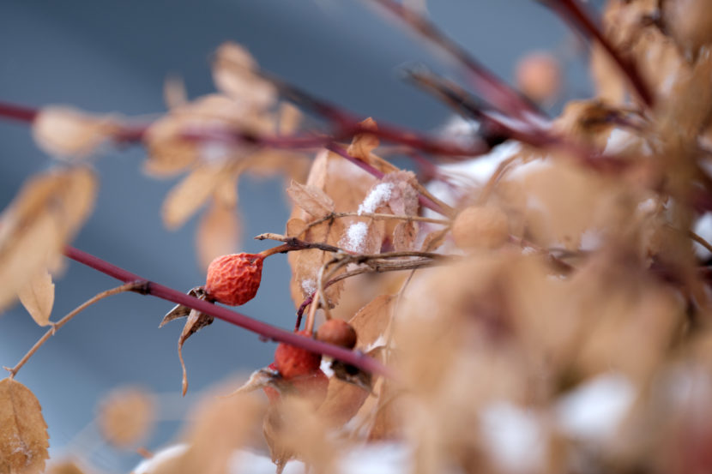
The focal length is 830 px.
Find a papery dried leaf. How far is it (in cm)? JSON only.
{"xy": [328, 231], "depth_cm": 18.6}
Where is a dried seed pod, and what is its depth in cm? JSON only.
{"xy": [234, 278], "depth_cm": 17.4}
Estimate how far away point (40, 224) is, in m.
0.115
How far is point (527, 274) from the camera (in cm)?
10.4
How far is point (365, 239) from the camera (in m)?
0.181
